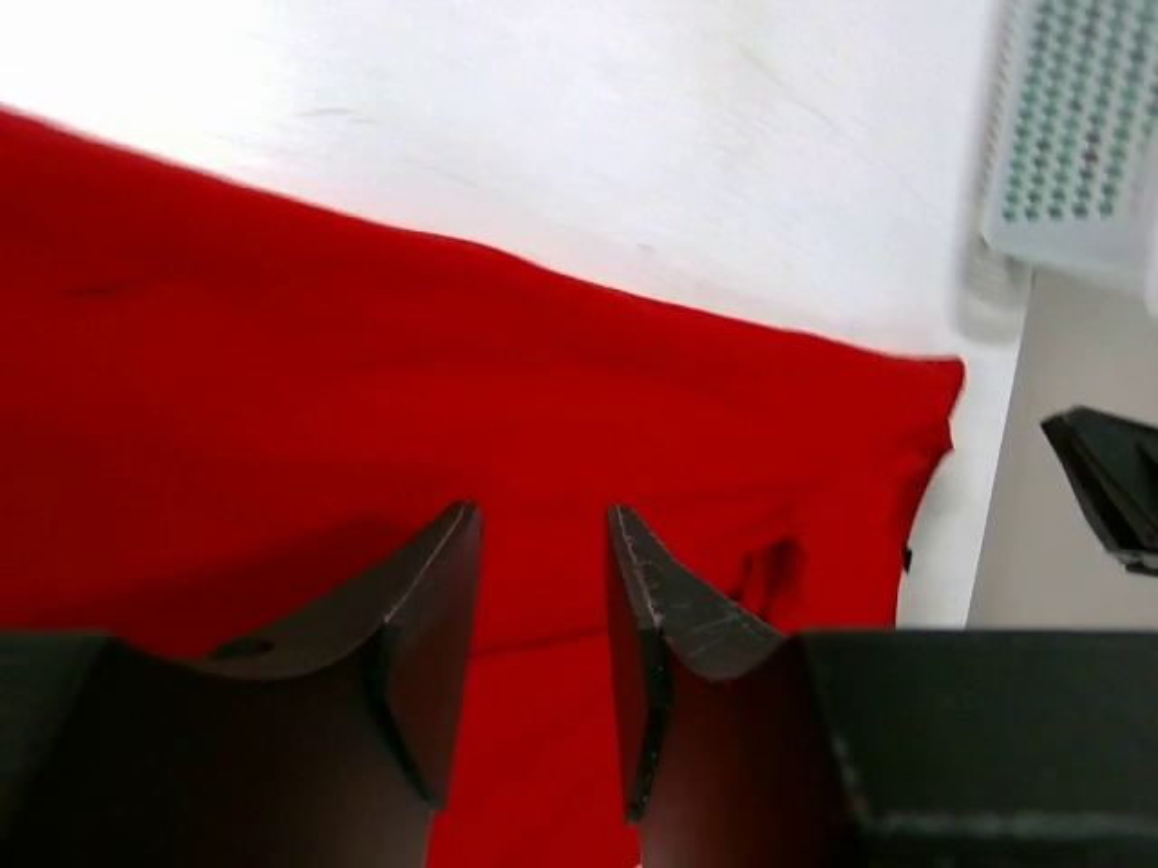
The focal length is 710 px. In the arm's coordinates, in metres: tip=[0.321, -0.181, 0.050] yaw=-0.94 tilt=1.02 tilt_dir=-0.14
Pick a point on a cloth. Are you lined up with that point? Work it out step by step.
Cloth: pixel (256, 384)
Where the gripper would land if lowered straight down: (414, 482)
Offset right in the image ≈ -0.037 m
Offset up in the image ≈ 0.029 m
Image right, in the arm's axes = (cos(yaw), sin(yaw)) = (cos(-0.94), sin(-0.94)) = (0.590, -0.808)
Image up, in the arm's axes = (-sin(yaw), cos(yaw)) = (0.808, 0.590)
Move = offset right × image right + offset up × image up = -0.037 × (0.590, -0.808) + 0.029 × (0.808, 0.590) = (0.002, 0.047) m
Target = tip + move = (0.321, -0.181) + (0.002, 0.047) = (0.323, -0.134) m
Distance to move = √(0.002² + 0.047²) = 0.047 m
Lined up (within 0.02 m)? 0.047 ≥ 0.02, so no
